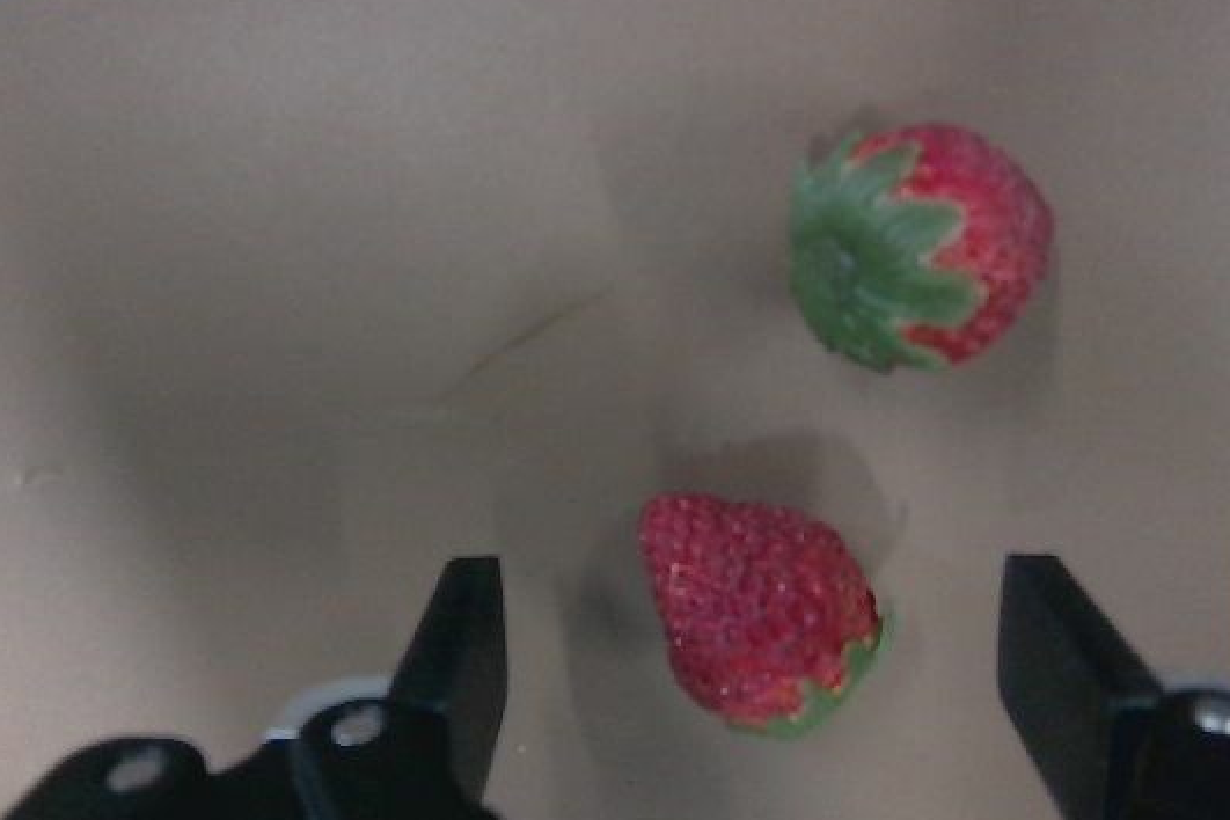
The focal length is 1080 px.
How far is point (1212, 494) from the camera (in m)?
0.168
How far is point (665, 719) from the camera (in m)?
0.181
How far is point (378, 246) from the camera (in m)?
0.151
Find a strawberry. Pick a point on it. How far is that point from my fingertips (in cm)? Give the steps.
Where the fingertips would meet: at (752, 612), depth ~ 15.9 cm
Strawberry: at (920, 232), depth ~ 12.3 cm
Ahead = object depth - fingertip depth = 12.3 - 15.9 = -3.6 cm
Right of the fingertips ~ 1.7 cm
Down from the fingertips ~ -5.2 cm
Total distance = sqrt(ahead**2 + right**2 + down**2) = sqrt((-3.6)**2 + 1.7**2 + (-5.2)**2) = 6.5 cm
